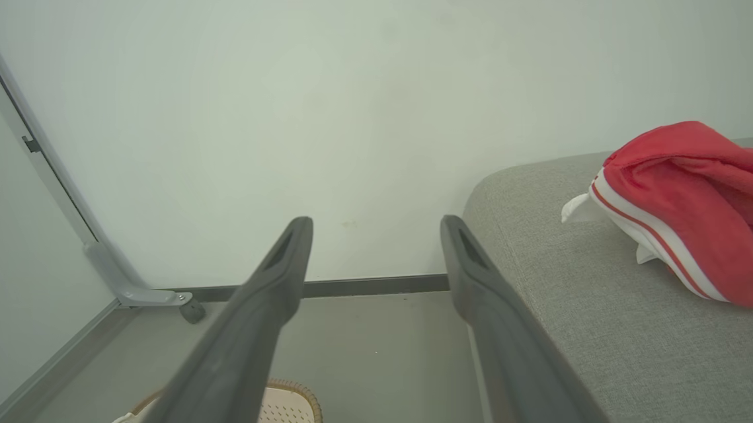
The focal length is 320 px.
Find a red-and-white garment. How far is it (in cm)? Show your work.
Pixel: (707, 197)
Edges: (681, 281), (719, 134)
Span in pixels = sqrt((719 - 681)^2 + (281 - 134)^2) = 152 px
Actual span: about 10.1 cm
Distance = focal length * actual span / span in pixels = 320 * 10.1 / 152 = 21.3 cm
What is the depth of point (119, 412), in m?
0.601
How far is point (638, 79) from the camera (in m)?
0.509
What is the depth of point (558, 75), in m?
0.520
